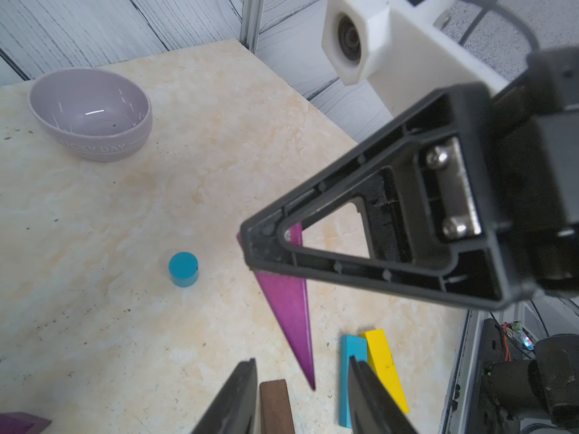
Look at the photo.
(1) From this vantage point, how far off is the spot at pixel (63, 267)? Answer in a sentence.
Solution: That's 250 mm.
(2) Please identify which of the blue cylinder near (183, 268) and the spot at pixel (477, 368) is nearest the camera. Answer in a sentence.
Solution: The closer one is the blue cylinder near (183, 268).
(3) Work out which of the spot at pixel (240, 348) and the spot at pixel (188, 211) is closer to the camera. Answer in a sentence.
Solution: The spot at pixel (240, 348) is closer to the camera.
